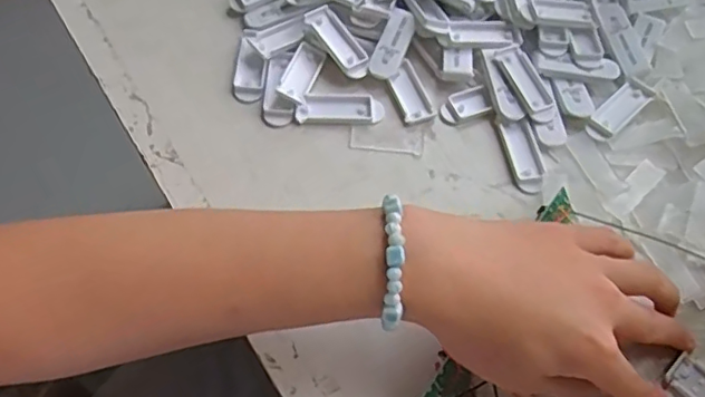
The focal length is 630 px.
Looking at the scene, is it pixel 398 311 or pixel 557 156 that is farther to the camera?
pixel 557 156

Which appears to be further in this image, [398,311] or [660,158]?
[660,158]

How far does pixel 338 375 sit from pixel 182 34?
0.268 metres

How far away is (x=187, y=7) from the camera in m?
0.468

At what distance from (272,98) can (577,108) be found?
20.3 cm

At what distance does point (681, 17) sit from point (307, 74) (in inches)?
10.64

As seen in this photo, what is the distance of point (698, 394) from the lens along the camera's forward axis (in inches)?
13.46

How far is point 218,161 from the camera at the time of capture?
16.18 inches

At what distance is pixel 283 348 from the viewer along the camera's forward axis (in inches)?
13.70

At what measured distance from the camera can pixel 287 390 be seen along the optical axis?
0.338 m

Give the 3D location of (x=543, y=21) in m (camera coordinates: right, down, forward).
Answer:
(0.133, -0.123, 0.440)

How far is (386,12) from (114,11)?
0.200m

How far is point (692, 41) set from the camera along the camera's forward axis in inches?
17.47

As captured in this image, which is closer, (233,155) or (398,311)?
(398,311)

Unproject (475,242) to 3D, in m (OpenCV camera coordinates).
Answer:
(0.057, 0.020, 0.292)

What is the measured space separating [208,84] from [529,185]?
0.225 metres

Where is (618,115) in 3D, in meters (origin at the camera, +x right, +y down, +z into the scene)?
(0.177, -0.055, 0.422)

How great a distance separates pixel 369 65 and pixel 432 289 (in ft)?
0.663

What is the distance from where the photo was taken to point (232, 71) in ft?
1.432

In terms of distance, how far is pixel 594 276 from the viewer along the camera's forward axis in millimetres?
306

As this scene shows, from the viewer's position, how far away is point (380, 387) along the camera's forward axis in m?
0.340
